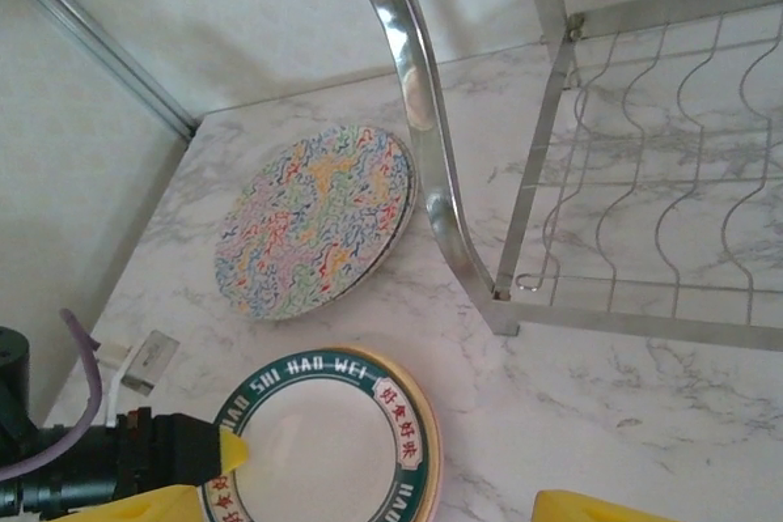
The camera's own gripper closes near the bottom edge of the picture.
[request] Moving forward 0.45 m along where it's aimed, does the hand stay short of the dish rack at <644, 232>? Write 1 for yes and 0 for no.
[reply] 0
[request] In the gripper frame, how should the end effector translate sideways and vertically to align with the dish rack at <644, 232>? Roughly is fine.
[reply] 0.21 m to the right, 0.03 m down
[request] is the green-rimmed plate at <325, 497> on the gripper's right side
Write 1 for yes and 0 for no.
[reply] 0
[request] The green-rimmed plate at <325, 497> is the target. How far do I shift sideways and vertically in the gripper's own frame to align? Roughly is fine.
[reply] 0.03 m to the left, 0.23 m down
